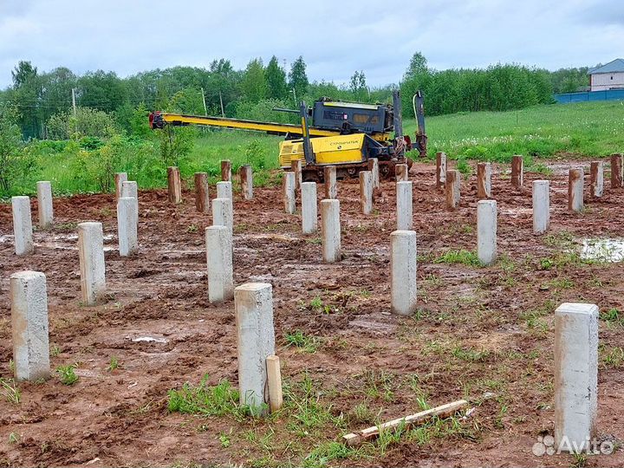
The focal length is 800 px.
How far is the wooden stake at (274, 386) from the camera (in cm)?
504.7
